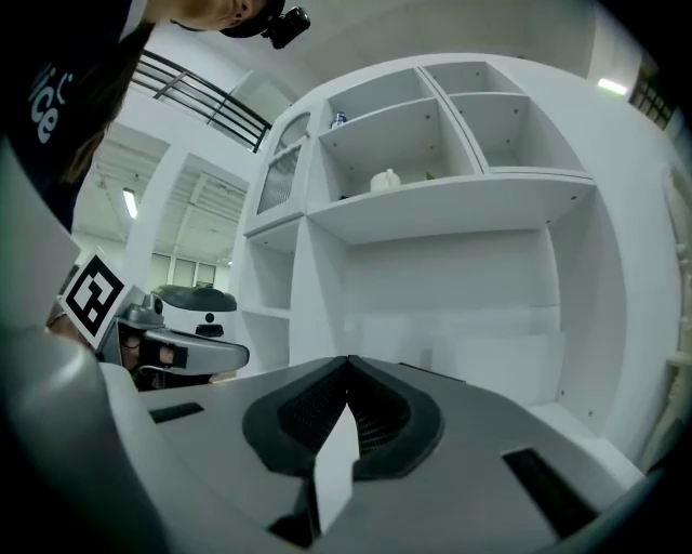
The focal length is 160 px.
Report the depth value at the spot at [384, 282]. [cm] Round it. -> 57 centimeters
Report the depth value at the spot at [236, 194]. [cm] Round it. -> 203 centimeters
Report the depth value at the spot at [438, 328]. [cm] Round it. -> 45 centimeters
Report the depth value at the spot at [263, 209]. [cm] Round it. -> 50 centimeters
Report the depth value at the spot at [409, 325]. [cm] Round it. -> 50 centimeters
Report the depth value at the spot at [201, 320]. [cm] Round it. -> 68 centimeters
